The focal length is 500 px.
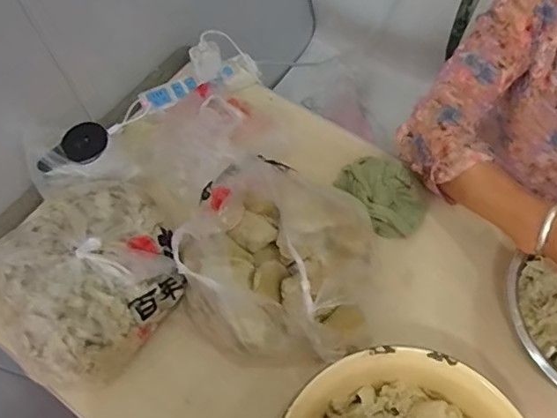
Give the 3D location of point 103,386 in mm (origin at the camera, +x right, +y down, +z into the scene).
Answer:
(-213, 216, 612)

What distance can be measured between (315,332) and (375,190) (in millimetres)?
230

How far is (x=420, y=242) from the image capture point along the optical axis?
0.70 meters

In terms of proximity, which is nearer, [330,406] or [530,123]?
[330,406]

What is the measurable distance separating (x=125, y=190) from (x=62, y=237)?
9.4 cm

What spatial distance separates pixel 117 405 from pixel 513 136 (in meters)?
0.69

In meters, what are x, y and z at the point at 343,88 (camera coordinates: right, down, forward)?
(0.142, -0.264, 1.093)

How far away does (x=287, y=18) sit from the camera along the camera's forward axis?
1192 millimetres

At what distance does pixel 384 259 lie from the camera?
672 mm

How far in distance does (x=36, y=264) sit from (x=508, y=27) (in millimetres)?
671

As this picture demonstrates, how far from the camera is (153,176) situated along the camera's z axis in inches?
28.11

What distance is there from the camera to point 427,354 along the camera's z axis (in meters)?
0.54

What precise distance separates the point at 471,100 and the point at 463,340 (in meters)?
0.33

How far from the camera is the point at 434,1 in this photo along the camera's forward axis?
1.04m

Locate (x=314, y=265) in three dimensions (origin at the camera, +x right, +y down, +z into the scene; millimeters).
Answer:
(44, 70, 615)

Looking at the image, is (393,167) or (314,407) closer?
(314,407)

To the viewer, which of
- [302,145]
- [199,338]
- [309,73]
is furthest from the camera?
[309,73]

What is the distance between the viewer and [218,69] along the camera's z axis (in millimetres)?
840

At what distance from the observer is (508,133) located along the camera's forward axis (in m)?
0.79

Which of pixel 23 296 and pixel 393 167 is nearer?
pixel 23 296

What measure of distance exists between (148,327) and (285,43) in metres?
0.88

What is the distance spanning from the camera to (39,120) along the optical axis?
2.241 ft

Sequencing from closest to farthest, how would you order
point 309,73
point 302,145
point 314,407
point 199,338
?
point 314,407 → point 199,338 → point 302,145 → point 309,73
